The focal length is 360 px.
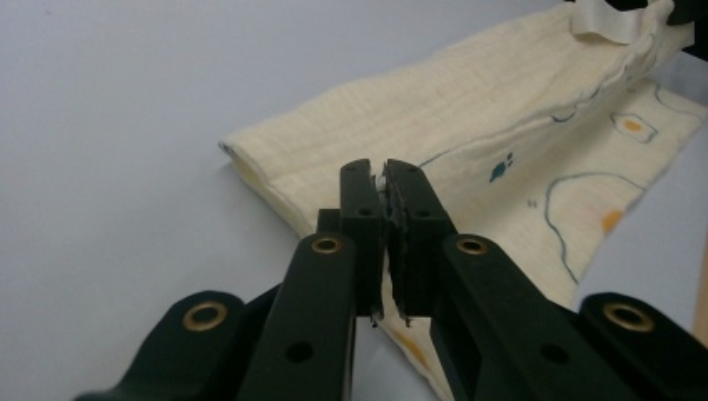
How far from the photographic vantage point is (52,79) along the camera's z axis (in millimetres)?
189

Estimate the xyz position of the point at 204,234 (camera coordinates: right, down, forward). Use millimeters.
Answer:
(-62, 14, 151)

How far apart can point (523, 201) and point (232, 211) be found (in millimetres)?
140

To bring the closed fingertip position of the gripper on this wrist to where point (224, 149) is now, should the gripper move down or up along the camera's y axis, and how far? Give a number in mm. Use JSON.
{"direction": "up", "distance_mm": 26}

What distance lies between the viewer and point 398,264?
8.8cm

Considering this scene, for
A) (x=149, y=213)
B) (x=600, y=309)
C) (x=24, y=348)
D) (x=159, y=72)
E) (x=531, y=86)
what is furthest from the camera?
(x=531, y=86)

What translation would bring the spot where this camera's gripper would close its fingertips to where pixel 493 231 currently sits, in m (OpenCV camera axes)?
(0.054, 0.012, 0.055)

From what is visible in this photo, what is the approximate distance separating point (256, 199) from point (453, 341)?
4.57 inches

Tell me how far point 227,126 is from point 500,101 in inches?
6.30

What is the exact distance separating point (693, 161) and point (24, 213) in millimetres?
368

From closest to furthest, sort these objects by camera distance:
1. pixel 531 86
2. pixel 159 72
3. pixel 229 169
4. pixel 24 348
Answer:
pixel 24 348 < pixel 229 169 < pixel 159 72 < pixel 531 86

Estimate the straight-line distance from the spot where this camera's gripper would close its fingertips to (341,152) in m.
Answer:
0.075

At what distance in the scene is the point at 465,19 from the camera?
0.293 m

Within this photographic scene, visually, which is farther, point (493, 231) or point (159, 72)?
point (159, 72)

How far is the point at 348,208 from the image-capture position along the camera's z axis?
0.087 meters

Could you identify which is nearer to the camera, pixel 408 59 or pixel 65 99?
pixel 65 99

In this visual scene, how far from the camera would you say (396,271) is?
8.9 centimetres

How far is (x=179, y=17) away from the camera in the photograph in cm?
23.9

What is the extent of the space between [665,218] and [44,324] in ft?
0.964

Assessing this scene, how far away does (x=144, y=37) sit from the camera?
222 mm

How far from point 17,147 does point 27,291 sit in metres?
0.074

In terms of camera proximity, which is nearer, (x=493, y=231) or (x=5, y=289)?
(x=5, y=289)

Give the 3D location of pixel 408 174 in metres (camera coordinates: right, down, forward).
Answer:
(0.015, -0.007, 0.102)

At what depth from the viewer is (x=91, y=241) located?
0.462 feet

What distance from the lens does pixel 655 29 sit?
240mm

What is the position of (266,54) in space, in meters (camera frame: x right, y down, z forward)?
(-0.056, -0.093, 0.230)

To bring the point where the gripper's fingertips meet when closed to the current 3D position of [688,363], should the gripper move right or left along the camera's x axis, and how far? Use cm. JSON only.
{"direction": "right", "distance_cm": 3.8}
